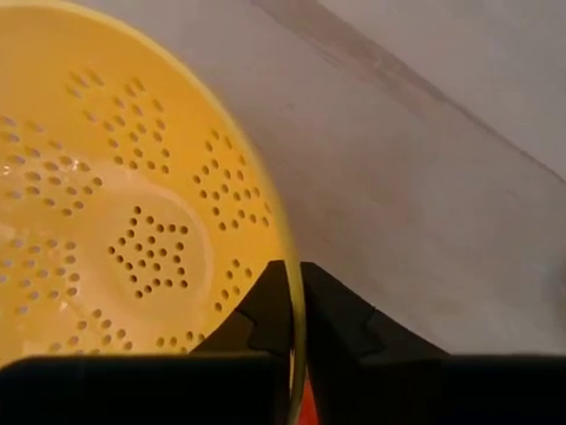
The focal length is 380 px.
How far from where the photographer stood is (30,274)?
15.1cm

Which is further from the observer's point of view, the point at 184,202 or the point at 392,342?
the point at 184,202

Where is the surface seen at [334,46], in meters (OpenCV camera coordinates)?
(0.018, -0.059, 0.138)

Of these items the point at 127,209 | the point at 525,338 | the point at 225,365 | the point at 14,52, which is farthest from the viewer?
the point at 127,209

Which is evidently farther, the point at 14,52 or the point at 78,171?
the point at 78,171

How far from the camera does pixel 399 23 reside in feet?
0.438

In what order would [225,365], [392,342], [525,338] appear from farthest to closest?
[525,338] → [392,342] → [225,365]

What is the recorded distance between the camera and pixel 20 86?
0.118 m

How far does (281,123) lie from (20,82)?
0.088 meters

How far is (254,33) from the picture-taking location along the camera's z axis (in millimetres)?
144

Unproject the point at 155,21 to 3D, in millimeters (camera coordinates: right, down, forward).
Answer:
(-52, -77, 151)

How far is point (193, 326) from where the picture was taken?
0.152 metres

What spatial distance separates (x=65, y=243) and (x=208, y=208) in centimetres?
6.8

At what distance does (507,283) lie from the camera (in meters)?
0.134

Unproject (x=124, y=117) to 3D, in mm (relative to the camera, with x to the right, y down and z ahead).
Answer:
(-55, -33, 129)

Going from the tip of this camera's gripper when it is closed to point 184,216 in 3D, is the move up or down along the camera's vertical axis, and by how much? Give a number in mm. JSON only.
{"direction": "up", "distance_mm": 18}

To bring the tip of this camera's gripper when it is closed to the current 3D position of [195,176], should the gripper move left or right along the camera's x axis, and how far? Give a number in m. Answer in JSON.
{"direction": "left", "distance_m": 0.036}

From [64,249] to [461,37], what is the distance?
0.562 ft

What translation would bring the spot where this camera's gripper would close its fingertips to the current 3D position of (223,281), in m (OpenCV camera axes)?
(-0.026, 0.006, 0.034)

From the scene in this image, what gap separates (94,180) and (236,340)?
0.387ft

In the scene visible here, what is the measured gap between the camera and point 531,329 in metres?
0.134

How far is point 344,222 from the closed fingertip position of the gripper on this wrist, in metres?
0.042

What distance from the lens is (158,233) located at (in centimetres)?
15.4

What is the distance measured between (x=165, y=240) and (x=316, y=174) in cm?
6.6

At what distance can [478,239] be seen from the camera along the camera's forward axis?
0.443ft

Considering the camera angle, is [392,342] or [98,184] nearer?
[392,342]

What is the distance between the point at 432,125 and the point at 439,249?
0.142 feet
